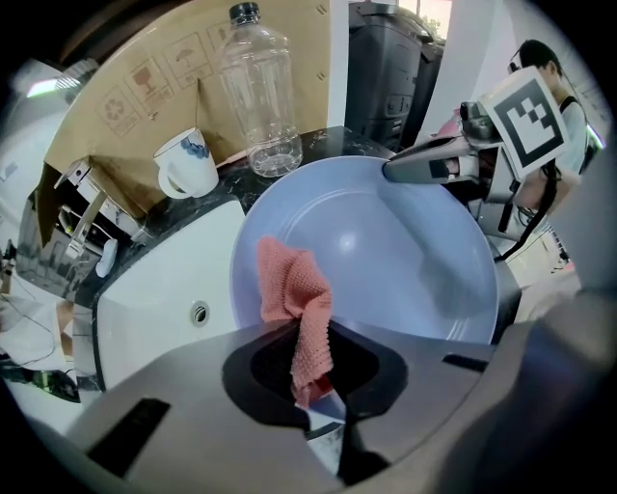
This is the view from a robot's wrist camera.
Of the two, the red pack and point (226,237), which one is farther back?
Not in frame

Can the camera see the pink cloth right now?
Yep

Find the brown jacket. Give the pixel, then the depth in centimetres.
No brown jacket visible

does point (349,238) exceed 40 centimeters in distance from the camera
Nope

